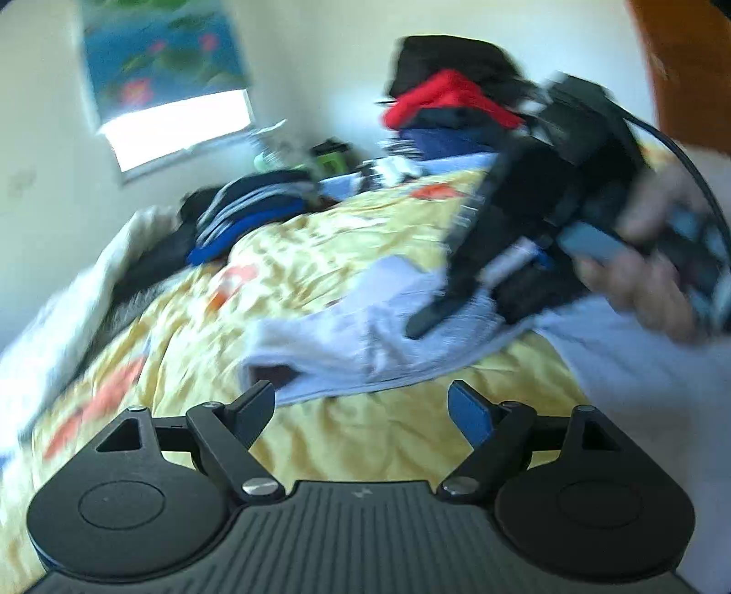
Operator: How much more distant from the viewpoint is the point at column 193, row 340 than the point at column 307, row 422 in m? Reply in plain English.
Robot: It's 0.14 m farther away.
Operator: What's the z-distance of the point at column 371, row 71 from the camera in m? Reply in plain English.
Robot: About 2.12 m.
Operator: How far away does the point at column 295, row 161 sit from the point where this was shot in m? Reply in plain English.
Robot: Somewhere near 2.03 m.
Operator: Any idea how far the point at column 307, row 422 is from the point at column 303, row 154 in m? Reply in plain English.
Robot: Close to 2.19 m.
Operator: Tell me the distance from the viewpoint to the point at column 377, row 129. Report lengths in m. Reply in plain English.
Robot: About 2.38 m.
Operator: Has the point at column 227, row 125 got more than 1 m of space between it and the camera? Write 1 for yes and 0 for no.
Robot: 1
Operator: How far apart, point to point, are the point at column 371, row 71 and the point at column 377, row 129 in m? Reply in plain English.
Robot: Approximately 0.47 m.
